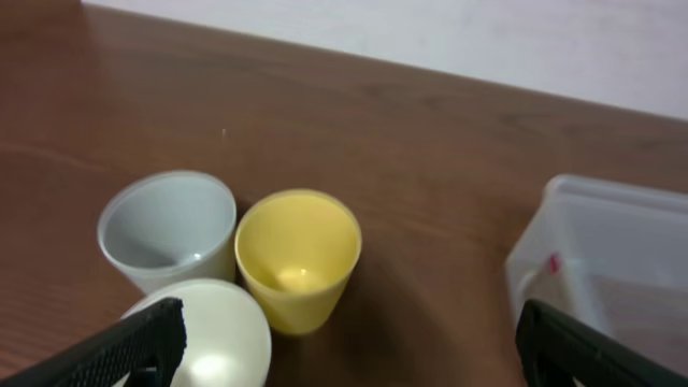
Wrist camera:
**Seen from the camera, in which direction would pushing the white cup at 168,219 sideways never bring it nearer to the yellow cup at 297,243: right or left?**
Left

**If someone pokes the left side of the white cup at 168,219 from the camera's perspective, does it slide farther or closer with respect to the yellow cup at 297,243?**
Closer

